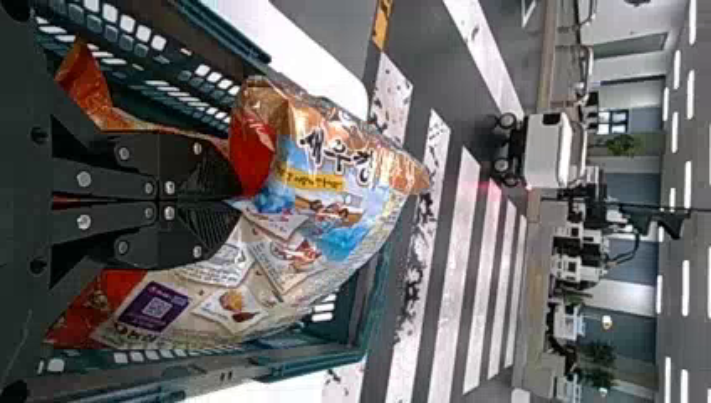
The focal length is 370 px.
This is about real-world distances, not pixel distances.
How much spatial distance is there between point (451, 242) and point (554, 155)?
1532 mm

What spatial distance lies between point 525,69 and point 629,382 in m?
10.104

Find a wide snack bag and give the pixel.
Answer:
(336, 220)

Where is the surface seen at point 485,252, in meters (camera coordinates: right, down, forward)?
(1.404, 0.573, 3.932)

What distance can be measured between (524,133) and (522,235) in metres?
2.201

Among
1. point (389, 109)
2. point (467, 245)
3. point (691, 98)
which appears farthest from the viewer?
point (691, 98)

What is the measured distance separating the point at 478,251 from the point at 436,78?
190.2 centimetres

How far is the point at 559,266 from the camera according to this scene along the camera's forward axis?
7.811 m

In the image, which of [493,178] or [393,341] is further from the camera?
[493,178]

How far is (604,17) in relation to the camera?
10.331m

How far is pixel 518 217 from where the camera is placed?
5330 mm

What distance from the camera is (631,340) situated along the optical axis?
1041.5 cm

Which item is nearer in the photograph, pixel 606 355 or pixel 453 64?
pixel 453 64

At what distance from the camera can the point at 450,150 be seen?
293.7 centimetres

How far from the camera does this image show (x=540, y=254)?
6516 mm

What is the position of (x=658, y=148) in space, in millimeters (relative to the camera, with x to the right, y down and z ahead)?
(9492, -1609, 11306)

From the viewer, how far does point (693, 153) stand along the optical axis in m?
7.854

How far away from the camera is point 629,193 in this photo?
1144.5 cm
